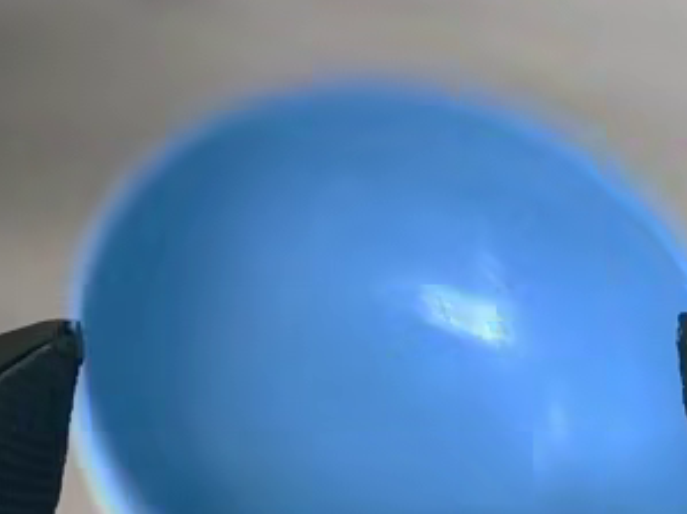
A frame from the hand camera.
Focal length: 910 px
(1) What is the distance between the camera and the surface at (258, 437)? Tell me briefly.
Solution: 217 millimeters or so.
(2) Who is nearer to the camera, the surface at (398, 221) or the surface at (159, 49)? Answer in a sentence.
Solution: The surface at (398, 221) is in front.
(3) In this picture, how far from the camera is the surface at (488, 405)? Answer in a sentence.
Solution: It's about 232 millimeters away.
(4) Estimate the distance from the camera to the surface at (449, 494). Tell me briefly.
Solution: 216 millimeters.
